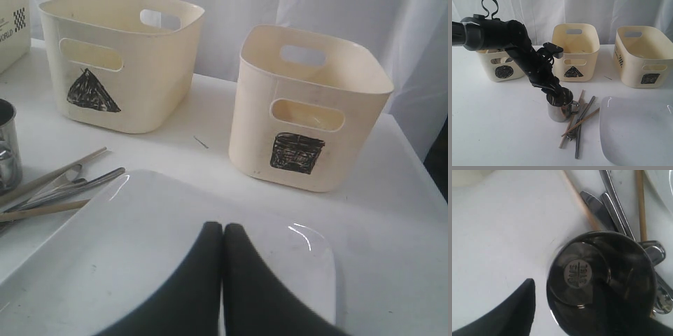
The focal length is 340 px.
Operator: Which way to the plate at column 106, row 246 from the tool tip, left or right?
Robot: left
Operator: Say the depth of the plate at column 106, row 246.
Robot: 33.7cm
